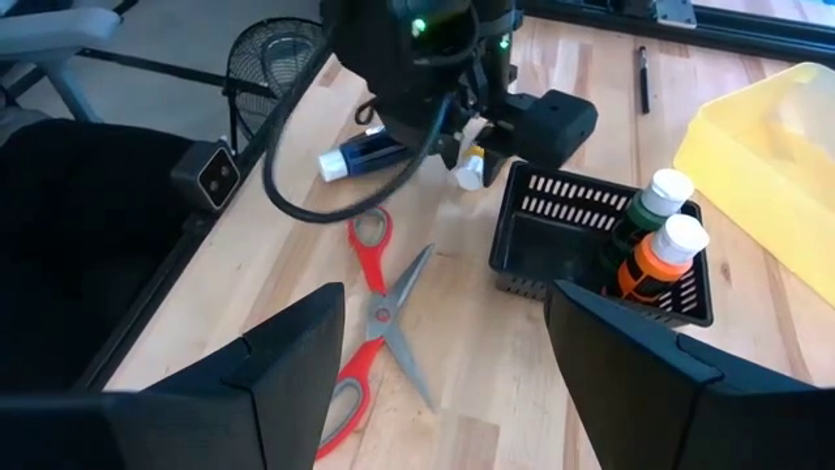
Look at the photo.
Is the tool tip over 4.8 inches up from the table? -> yes
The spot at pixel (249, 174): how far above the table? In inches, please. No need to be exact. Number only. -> 0
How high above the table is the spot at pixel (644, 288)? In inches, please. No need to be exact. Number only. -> 2
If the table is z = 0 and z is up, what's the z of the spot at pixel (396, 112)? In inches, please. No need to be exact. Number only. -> 5
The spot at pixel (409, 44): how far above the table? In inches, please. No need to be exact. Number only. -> 7
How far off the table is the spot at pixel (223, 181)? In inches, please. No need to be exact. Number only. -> 1
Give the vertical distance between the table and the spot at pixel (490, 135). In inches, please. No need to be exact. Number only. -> 3
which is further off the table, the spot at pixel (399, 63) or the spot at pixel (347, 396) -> spot at pixel (399, 63)
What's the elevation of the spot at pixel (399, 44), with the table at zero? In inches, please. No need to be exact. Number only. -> 7
